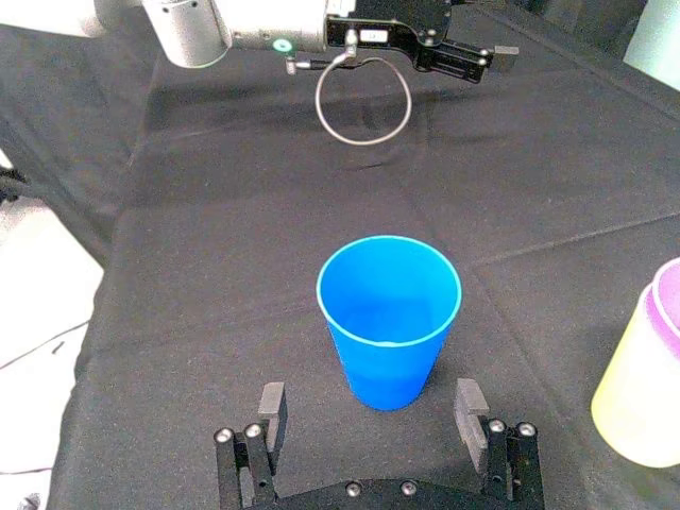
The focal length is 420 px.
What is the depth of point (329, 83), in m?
0.520
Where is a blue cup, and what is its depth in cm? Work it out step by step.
Pixel: (388, 289)
Endpoints: (369, 238), (423, 384)
Apparent size = sqrt((423 - 369)^2 + (384 - 238)^2) = 156 px
Real size: about 7.9 cm
Depth = focal length * real size / apparent size = 420 * 7.9 / 156 = 21.3 cm
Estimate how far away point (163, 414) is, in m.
0.234
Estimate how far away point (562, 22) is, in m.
0.759
